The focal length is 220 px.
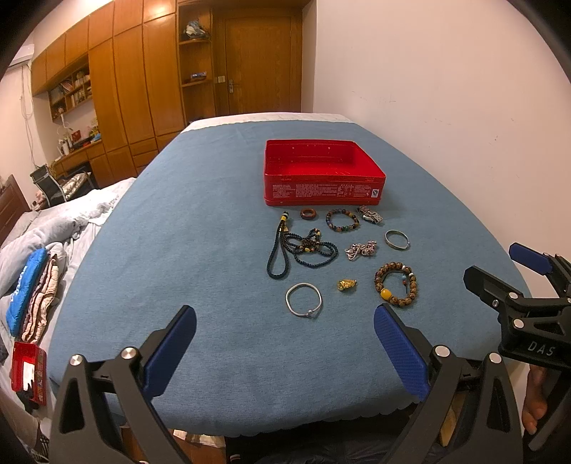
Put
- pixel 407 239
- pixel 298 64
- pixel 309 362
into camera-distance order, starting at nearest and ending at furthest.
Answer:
1. pixel 309 362
2. pixel 407 239
3. pixel 298 64

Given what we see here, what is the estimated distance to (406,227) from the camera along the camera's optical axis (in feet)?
1.27

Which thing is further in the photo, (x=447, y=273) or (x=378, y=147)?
(x=378, y=147)

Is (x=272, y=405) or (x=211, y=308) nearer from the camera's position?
(x=272, y=405)

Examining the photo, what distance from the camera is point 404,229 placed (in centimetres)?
38.0

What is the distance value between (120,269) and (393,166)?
2.512 feet

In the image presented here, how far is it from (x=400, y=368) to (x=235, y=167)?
586 millimetres

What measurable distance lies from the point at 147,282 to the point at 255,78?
2729 mm

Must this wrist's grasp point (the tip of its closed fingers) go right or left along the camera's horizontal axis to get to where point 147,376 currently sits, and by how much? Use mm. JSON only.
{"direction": "left", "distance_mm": 49}

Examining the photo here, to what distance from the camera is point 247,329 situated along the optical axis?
0.798 feet

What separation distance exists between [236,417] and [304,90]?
2802 mm

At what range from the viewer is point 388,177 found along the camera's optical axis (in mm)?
543

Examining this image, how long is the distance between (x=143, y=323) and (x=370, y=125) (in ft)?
4.19

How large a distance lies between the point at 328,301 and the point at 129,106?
2576 mm

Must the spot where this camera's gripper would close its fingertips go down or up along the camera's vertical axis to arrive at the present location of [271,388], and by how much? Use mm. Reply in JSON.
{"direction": "down", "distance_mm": 119}

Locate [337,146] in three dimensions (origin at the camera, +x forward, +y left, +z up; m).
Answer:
(0.562, -0.148, 0.271)

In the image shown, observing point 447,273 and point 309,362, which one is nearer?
point 309,362

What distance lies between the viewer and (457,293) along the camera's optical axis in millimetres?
267

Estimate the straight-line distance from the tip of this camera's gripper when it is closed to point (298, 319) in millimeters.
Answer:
137

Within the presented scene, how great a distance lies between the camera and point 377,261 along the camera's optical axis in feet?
1.05

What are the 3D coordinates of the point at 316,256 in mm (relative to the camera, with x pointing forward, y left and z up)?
(331, -47, -21)

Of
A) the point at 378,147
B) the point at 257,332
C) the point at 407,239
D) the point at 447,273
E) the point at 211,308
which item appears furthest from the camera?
the point at 378,147

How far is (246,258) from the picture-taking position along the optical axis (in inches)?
12.81

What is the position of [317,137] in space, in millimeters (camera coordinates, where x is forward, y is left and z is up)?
(787, -128, 414)

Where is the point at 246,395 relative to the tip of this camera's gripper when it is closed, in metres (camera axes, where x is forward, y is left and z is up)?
(0.057, 0.040, -0.127)

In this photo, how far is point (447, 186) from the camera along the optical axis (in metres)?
0.59

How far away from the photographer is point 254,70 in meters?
2.01
